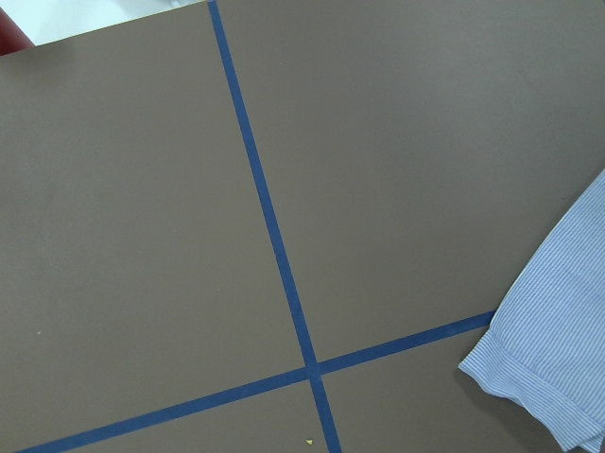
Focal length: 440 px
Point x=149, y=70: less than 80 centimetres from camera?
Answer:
yes
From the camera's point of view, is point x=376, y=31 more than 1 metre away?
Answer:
no
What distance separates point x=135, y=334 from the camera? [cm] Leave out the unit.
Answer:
37.2
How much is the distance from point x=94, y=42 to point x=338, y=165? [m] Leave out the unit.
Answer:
0.297
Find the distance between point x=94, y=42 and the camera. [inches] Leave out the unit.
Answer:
18.4
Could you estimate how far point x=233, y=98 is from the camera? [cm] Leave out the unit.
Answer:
43.9
